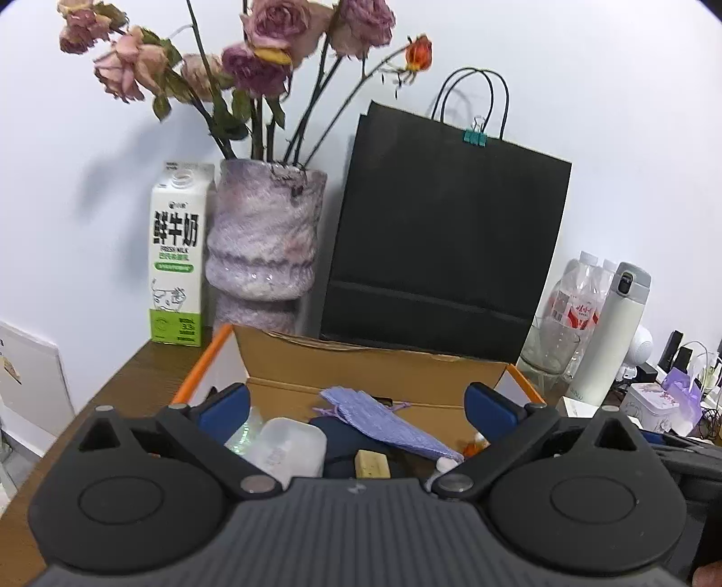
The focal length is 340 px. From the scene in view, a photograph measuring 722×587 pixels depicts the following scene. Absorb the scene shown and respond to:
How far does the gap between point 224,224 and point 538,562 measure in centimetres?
37.0

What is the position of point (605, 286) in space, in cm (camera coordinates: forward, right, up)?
(45.4, 41.6, 2.8)

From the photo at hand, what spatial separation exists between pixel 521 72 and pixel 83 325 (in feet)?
2.948

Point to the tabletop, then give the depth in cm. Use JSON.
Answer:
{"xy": [135, 384], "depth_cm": 31.1}

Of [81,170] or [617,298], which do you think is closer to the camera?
[617,298]

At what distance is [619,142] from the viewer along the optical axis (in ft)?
1.348

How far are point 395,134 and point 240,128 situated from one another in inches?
6.50

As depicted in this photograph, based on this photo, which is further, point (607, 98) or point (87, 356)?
point (87, 356)

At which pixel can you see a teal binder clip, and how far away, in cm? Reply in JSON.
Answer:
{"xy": [475, 137], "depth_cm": 33.6}

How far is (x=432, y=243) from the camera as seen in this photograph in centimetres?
36.5

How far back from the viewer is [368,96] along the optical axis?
0.399m

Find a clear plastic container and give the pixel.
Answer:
(289,446)

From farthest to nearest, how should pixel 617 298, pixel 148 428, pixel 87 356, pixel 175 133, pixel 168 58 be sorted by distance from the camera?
pixel 87 356, pixel 175 133, pixel 617 298, pixel 168 58, pixel 148 428

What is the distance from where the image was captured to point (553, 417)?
8.5 cm

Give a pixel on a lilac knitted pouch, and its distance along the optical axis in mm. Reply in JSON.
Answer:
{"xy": [384, 420], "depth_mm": 313}

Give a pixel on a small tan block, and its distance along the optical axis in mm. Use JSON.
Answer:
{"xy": [372, 463], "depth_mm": 222}

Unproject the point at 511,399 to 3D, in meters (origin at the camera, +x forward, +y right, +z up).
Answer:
(0.351, 0.179, -0.112)

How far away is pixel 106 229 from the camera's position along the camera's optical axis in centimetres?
44.7

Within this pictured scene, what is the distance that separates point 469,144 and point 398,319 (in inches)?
8.67

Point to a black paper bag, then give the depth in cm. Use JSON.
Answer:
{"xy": [446, 235], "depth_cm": 36.3}

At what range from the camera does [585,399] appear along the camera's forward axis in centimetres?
40.3

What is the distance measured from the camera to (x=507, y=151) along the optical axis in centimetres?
33.5

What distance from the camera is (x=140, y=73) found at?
7.57 inches
